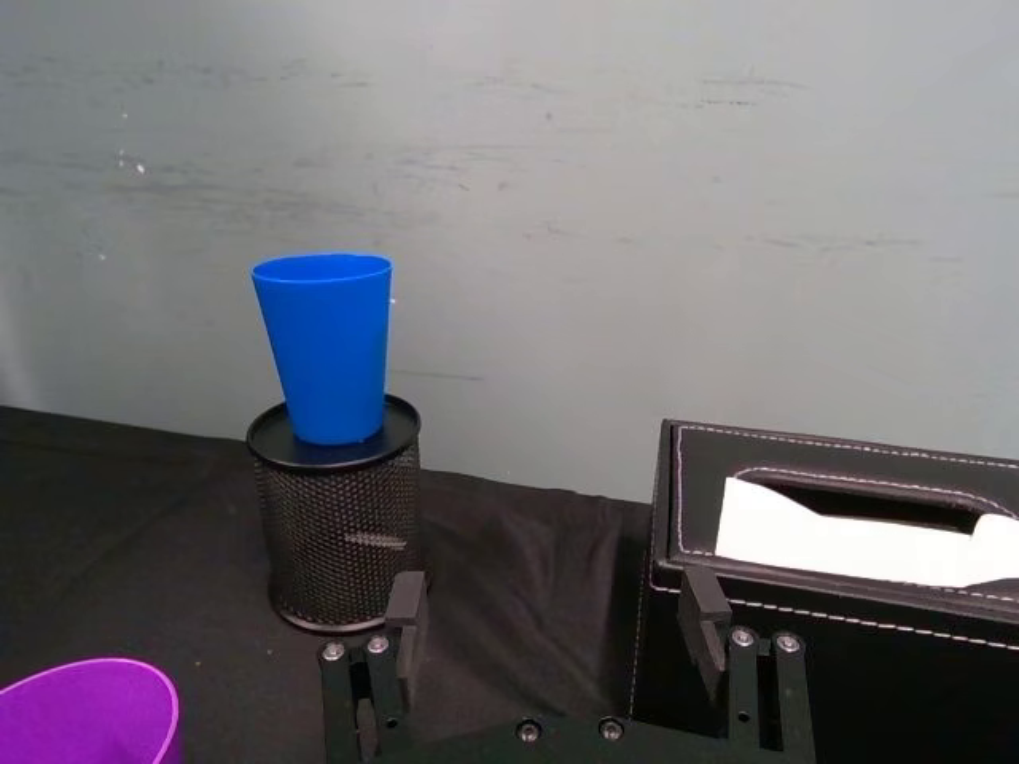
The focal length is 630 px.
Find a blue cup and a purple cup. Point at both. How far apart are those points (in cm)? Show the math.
Blue cup: at (324, 303), depth ≈ 26.1 cm
Purple cup: at (104, 709), depth ≈ 19.9 cm
Gap across the image ≈ 14.7 cm
Depth gap = 26.1 - 19.9 = 6.2 cm
Distance = √(gap across the image² + depth gap²) = √(14.7² + 6.2²) = 16.0 cm
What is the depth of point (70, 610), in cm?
31.9
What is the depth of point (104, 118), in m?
0.73
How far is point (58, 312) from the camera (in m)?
0.85
